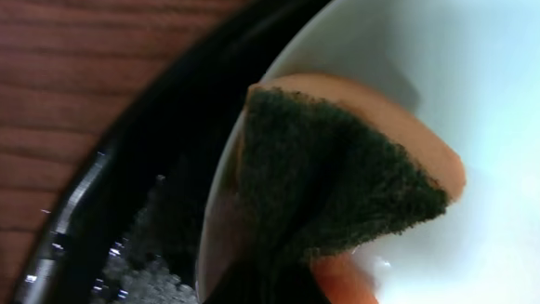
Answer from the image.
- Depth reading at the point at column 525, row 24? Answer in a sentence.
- In this image, the depth of the point at column 525, row 24 is roughly 3.4 inches.
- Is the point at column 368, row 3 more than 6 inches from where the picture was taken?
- No.
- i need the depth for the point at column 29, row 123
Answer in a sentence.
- Looking through the camera, the point at column 29, row 123 is about 3.6 inches away.
